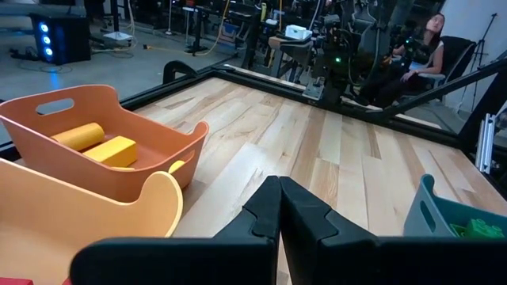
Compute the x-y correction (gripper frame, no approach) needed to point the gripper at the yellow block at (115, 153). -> left 18.5 centimetres; down 6.2 centimetres
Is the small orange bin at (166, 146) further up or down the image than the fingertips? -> up
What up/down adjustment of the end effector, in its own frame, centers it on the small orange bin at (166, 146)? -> down 7.2 centimetres
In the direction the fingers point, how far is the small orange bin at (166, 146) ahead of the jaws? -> approximately 25.0 centimetres
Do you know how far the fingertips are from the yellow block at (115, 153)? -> approximately 27.7 centimetres
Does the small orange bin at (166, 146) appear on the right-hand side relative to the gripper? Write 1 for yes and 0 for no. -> 0
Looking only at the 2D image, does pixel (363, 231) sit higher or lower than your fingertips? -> lower
